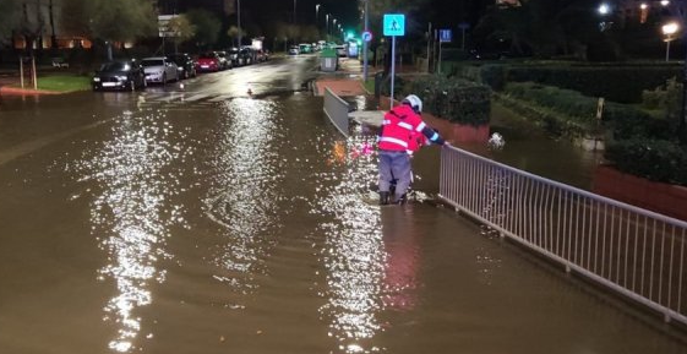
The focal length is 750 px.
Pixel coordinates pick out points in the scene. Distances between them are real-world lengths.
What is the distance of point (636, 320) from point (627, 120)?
333 inches

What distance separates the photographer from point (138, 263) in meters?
6.86

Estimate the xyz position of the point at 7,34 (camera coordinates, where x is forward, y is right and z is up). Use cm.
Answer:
(2847, -1290, 546)

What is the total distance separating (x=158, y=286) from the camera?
6.26 metres

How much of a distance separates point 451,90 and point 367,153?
2.62 m

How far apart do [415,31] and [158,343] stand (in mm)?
46775

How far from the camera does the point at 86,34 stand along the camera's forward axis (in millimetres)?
44352

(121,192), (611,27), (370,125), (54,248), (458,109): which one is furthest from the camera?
(611,27)

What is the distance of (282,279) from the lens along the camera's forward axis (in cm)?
646

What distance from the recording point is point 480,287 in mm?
6321

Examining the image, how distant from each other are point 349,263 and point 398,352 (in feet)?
6.63

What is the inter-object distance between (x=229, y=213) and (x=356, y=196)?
185 centimetres

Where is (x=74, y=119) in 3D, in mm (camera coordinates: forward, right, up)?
(19815, -7188, 1535)

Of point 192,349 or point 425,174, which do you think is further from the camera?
point 425,174

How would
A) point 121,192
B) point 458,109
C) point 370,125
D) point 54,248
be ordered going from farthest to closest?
point 370,125, point 458,109, point 121,192, point 54,248

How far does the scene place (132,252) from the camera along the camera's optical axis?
724cm

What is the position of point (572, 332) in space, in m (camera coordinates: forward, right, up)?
(5.32, 1.61, -1.10)

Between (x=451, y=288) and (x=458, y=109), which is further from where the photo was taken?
(x=458, y=109)

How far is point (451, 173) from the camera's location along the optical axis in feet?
31.4

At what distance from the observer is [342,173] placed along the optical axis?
1167 centimetres

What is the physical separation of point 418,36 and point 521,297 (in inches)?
1961

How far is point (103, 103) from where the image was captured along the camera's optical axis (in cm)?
2527

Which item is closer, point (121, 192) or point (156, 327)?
point (156, 327)
